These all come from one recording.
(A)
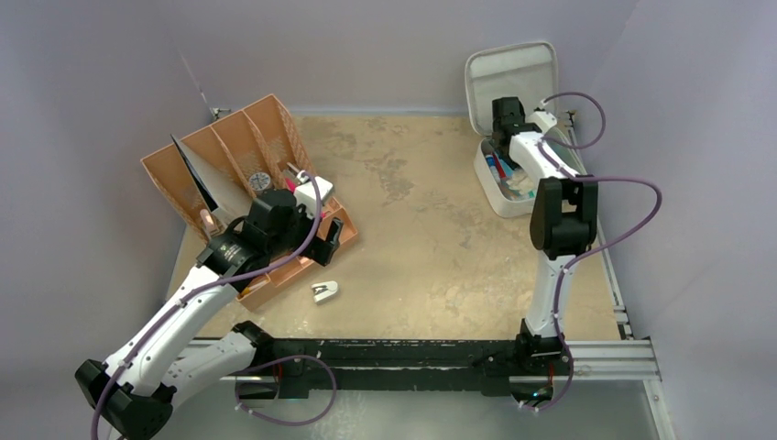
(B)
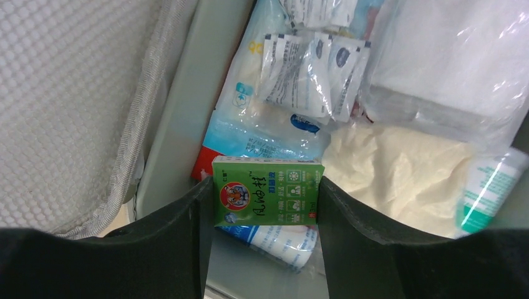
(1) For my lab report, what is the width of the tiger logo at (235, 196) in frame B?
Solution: Something like 1.5 cm.
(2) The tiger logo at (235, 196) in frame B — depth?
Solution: The depth is 13.4 cm.
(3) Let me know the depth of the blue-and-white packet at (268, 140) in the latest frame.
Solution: Its depth is about 19.7 cm.
